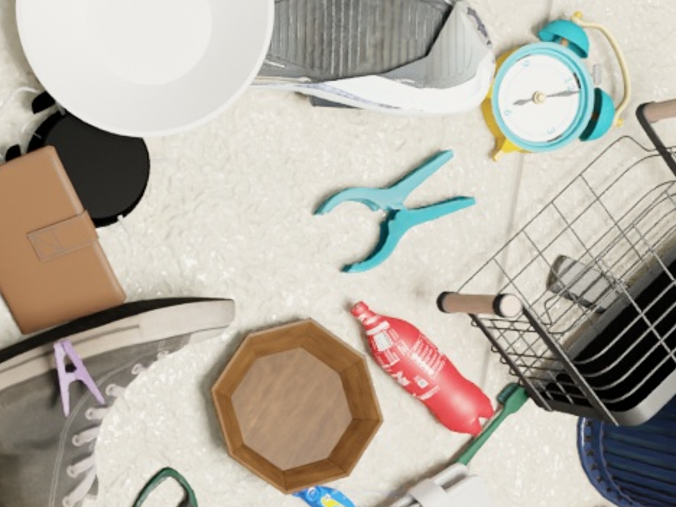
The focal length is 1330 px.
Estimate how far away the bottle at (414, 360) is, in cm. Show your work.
Endpoints: (353, 304), (483, 429)
Actual size ≈ 14.1 cm
Size in the image = √((483 - 353)² + (429 - 304)²) = 180 px
Distance from the camera = focal length · actual size / size in the image = 1330 · 14.1 / 180 = 104.2 cm
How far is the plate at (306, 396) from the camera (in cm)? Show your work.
Endpoints: (229, 357), (364, 452)
Actual size ≈ 12.5 cm
Size in the image = √((364 - 229)² + (452 - 357)²) = 165 px
Distance from the camera = focal length · actual size / size in the image = 1330 · 12.5 / 165 = 100.8 cm
